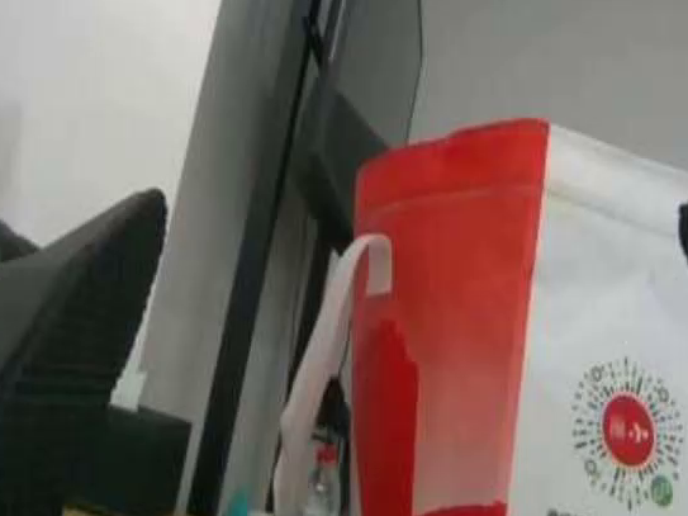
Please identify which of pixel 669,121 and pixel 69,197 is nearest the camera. pixel 69,197
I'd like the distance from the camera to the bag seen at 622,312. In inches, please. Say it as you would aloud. eleven inches
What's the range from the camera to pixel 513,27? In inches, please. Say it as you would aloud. one hundred eleven inches
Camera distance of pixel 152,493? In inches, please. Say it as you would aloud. thirty-one inches
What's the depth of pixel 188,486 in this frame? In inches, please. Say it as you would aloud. forty inches
